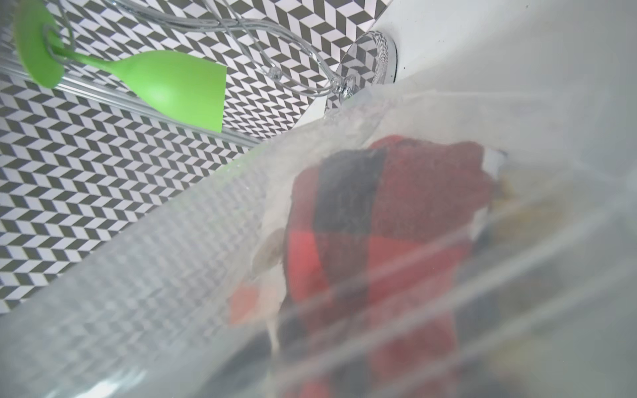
What's the z-distance of point (113, 19) from the camera in centimetres? A rough figure will do. Answer in JSON.

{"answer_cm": 38}

I need to know if point (303, 52) is closer than 64 centimeters to the camera. Answer in JSON.

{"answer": true}

Find the depth of point (130, 111). Measure in centimetres. A rough figure will do. Answer in JSON.

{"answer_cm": 58}

Would point (213, 154) be farther from the viewpoint than point (108, 181)? Answer in JSON.

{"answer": true}

